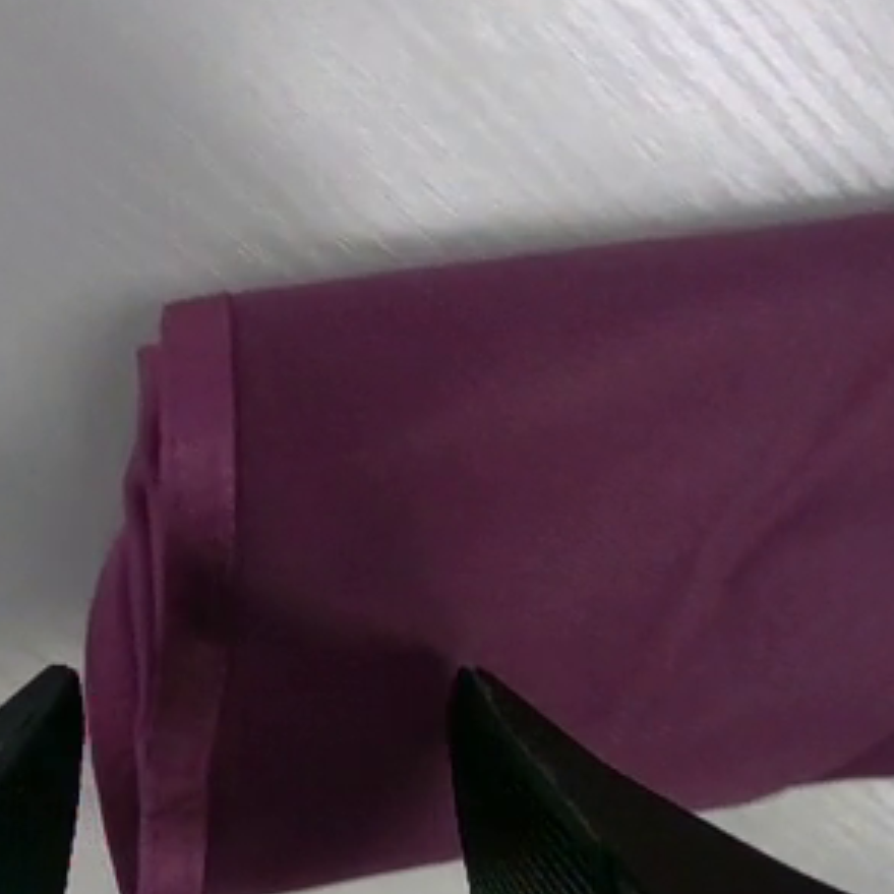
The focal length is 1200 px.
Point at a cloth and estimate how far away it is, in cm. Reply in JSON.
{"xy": [868, 495], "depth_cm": 15.5}
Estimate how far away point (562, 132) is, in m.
0.149
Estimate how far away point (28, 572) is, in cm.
16.1
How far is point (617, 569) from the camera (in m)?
0.151
